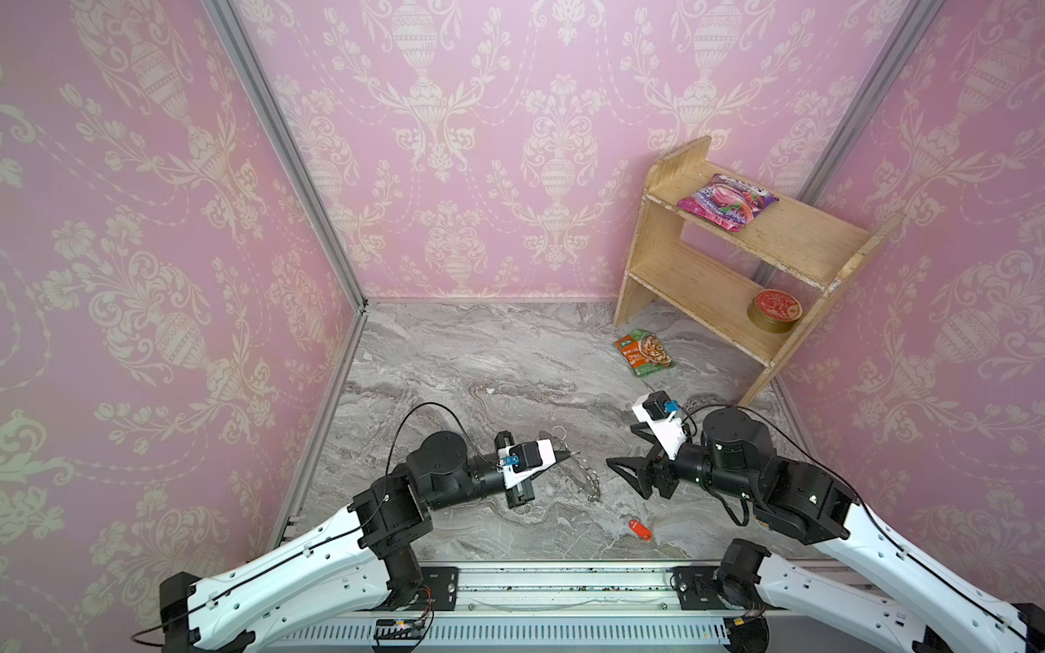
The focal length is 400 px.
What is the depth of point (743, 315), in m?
0.907
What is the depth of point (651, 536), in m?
0.802
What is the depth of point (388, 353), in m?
1.111
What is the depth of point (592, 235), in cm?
108.4
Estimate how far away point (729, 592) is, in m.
0.662
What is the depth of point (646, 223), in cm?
92.0
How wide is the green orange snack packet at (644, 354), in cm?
12.5
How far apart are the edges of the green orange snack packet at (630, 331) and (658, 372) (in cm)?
14.4
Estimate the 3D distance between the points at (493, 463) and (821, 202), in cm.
98.5
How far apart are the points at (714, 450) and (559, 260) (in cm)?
76.6
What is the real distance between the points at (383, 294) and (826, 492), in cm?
117.6
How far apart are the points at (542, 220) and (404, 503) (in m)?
0.783
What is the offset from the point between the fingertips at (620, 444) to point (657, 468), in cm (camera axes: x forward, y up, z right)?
-10.5, -0.6, 2.8
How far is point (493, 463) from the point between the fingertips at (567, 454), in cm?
11.8
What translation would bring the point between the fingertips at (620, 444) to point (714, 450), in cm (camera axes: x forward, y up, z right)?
-16.5, 3.6, 8.1
